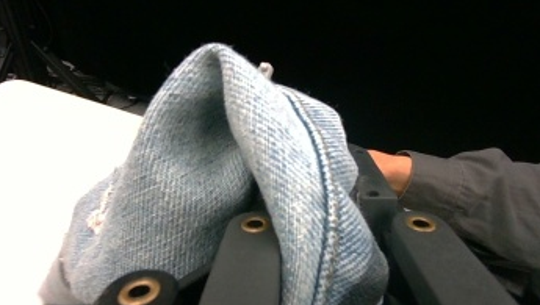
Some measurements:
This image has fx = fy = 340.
Question: The point at (475, 14) or the point at (306, 118): which one is nearer the camera?
Answer: The point at (306, 118) is closer.

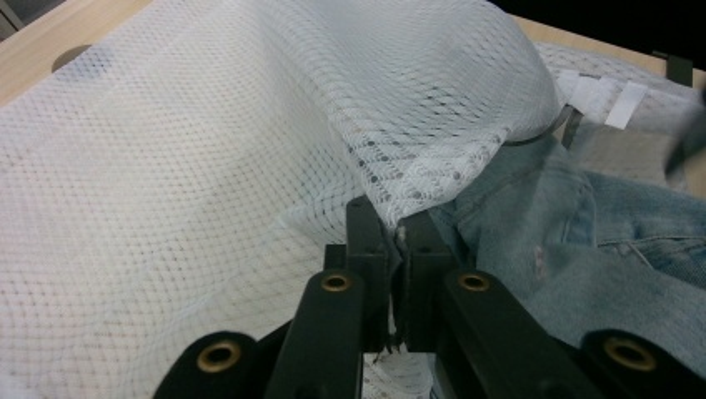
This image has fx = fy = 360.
Question: The denim seen at (575, 256) or the point at (641, 180): which one is nearer the camera?
Answer: The denim seen at (575, 256) is closer.

